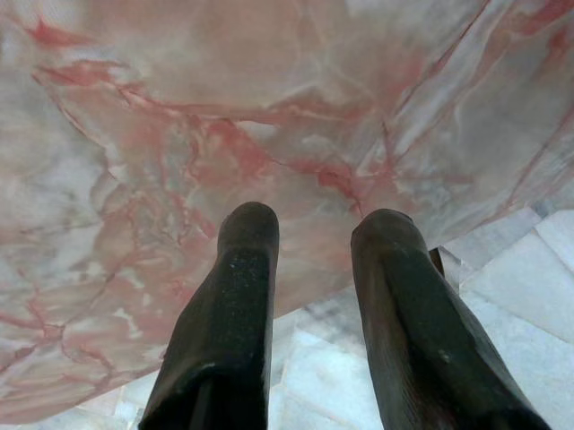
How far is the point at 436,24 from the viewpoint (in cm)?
23.5

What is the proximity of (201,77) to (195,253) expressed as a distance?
0.551 ft

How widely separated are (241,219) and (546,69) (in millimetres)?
364

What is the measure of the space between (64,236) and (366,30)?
0.24 metres

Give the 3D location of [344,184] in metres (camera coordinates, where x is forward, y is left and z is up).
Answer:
(0.336, -0.052, 0.030)

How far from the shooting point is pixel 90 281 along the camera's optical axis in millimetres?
293

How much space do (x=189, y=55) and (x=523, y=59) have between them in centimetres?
27.8

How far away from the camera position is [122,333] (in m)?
0.38

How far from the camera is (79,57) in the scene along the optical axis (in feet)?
0.54

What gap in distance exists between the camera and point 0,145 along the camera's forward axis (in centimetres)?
18.2

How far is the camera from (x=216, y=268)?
73 millimetres

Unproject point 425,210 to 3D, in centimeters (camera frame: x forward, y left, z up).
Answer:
(45.5, -17.2, 0.9)

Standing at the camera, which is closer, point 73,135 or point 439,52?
point 73,135

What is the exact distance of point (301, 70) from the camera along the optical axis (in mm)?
220

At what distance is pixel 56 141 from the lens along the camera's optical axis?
0.19m

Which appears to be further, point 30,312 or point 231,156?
point 30,312

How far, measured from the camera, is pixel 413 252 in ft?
0.26

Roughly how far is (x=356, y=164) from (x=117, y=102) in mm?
198

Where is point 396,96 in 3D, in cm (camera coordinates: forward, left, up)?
(27.3, -8.2, 9.2)

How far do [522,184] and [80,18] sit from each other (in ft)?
1.90

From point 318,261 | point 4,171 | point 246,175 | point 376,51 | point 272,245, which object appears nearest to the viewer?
point 272,245

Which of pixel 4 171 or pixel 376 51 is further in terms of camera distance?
pixel 376 51

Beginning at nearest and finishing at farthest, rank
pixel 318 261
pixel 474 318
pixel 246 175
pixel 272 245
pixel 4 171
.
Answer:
pixel 474 318
pixel 272 245
pixel 4 171
pixel 246 175
pixel 318 261
